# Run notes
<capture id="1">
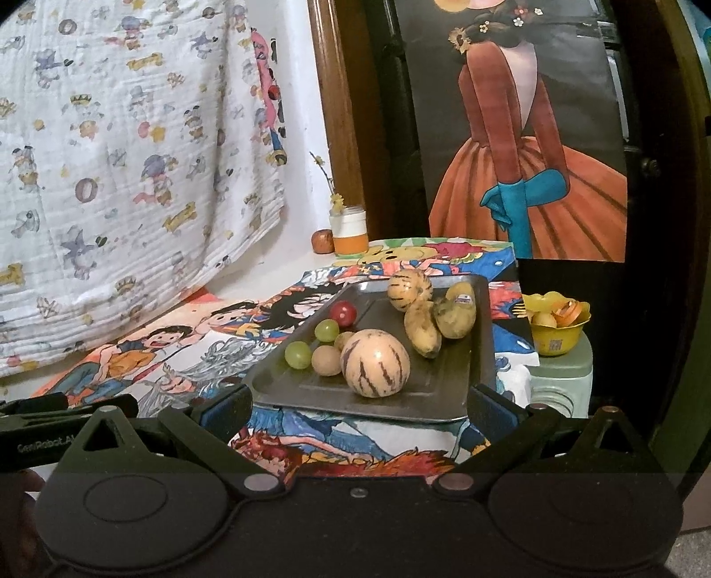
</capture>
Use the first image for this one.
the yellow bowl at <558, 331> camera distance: 0.612 meters
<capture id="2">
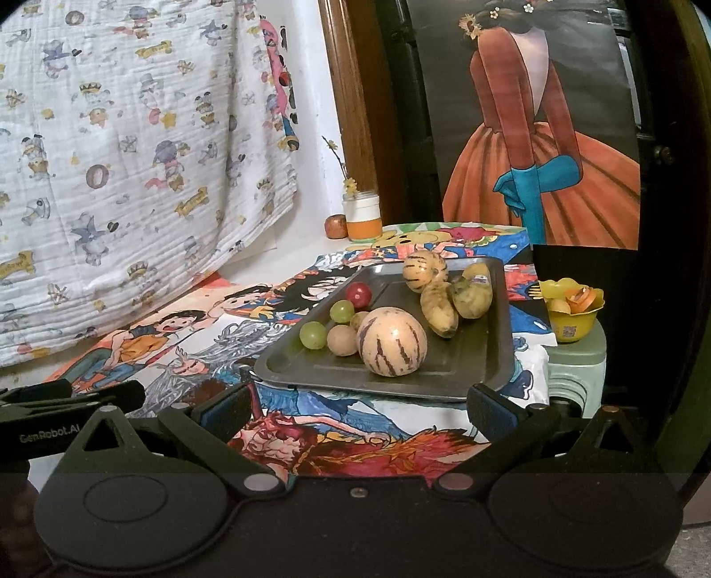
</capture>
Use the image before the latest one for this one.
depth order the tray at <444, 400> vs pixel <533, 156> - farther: Pixel <533, 156>
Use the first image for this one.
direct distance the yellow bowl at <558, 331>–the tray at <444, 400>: 0.533 meters
